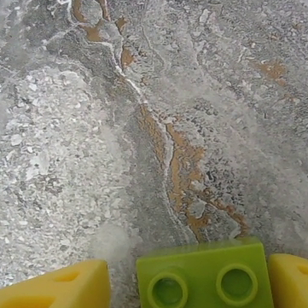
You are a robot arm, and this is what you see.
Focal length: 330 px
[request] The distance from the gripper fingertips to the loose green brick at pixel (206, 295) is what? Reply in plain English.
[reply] Measured from the fingertips, the loose green brick at pixel (206, 295) is 0.017 m away.
